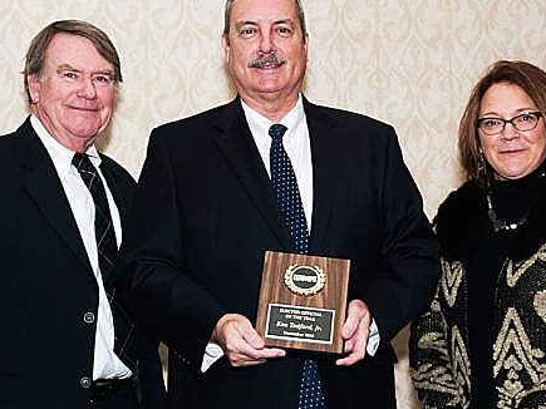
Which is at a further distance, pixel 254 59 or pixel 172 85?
pixel 172 85

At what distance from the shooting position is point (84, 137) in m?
3.01

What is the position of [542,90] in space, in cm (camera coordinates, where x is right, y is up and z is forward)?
(70, 29, 290)

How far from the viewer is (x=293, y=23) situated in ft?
9.62

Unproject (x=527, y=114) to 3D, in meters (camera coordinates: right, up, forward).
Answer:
(0.66, 0.23, 2.91)

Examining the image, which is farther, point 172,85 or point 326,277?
point 172,85

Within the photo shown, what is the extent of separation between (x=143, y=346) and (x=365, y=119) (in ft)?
2.77

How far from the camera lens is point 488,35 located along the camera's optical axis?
169 inches

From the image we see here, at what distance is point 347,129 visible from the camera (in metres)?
2.92

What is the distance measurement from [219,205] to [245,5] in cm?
54

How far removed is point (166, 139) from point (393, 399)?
0.89 metres

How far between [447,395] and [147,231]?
883mm

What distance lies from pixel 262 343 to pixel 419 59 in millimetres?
2012

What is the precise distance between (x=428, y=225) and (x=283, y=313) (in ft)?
1.97

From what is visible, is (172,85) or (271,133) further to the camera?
(172,85)

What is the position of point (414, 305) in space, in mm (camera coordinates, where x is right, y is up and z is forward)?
(350, -249, 2771)

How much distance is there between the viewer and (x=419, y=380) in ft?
9.76

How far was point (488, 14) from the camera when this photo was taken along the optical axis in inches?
169

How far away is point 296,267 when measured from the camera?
2.55m

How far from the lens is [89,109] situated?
2.99 m

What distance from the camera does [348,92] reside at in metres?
4.18
